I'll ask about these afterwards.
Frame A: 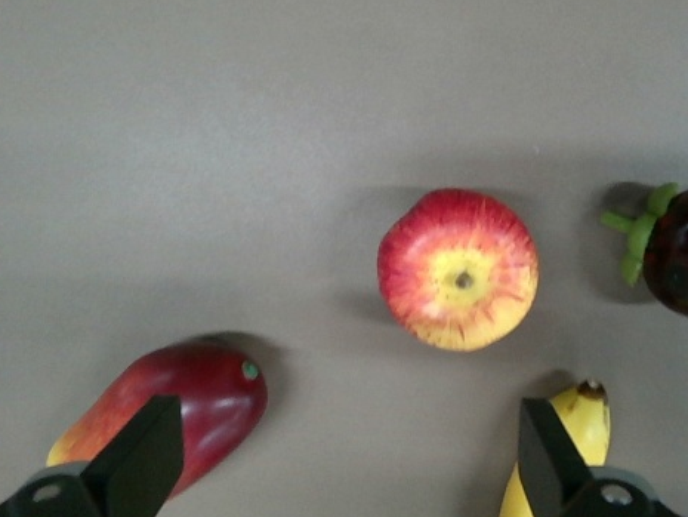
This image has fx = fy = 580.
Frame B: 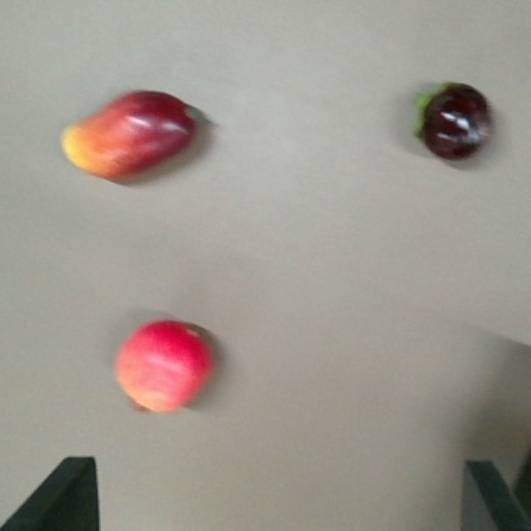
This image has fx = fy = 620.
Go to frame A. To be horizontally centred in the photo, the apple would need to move left.
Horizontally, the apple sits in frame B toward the left.
